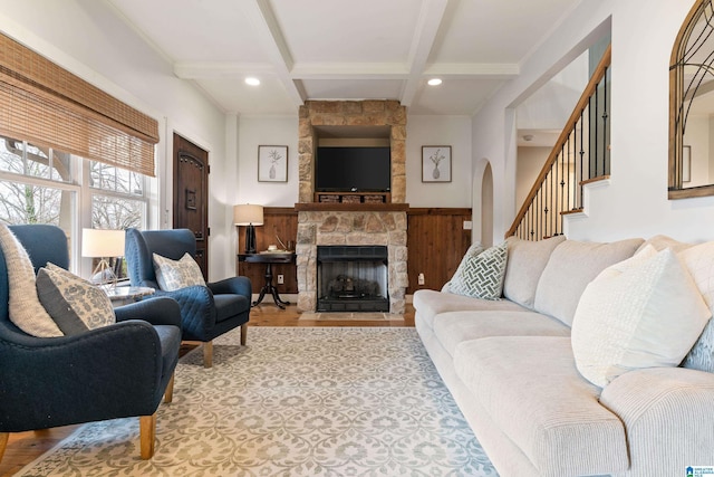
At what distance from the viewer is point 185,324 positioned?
2.44 m

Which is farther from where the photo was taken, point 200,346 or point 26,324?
point 200,346

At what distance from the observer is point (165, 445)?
160 centimetres

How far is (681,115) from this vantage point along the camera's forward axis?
1.72 m

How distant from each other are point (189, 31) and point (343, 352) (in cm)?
295

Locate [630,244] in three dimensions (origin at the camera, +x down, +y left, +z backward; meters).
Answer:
(0.03, -1.34, -1.72)

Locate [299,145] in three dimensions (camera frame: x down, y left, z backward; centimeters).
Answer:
(-117, 72, -443)

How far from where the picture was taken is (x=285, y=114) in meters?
4.94

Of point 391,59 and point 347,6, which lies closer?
point 347,6

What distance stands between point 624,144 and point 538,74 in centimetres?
135

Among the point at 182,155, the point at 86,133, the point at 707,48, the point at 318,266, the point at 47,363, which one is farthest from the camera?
the point at 318,266

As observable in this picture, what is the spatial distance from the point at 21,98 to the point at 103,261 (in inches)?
40.6

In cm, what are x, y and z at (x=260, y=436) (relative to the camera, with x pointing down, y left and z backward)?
(94, 46, -168)

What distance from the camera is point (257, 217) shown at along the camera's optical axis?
4660 millimetres

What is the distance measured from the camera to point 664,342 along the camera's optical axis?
1.07m

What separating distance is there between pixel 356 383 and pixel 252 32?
2874 millimetres

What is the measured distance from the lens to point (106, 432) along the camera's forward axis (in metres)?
1.71

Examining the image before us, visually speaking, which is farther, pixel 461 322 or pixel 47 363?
pixel 461 322

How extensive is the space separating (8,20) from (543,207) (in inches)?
230

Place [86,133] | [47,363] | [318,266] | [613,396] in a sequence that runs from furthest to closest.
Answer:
[318,266]
[86,133]
[47,363]
[613,396]

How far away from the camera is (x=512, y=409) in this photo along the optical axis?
1.06m

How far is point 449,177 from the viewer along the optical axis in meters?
5.04

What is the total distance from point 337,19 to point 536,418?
2.91 meters
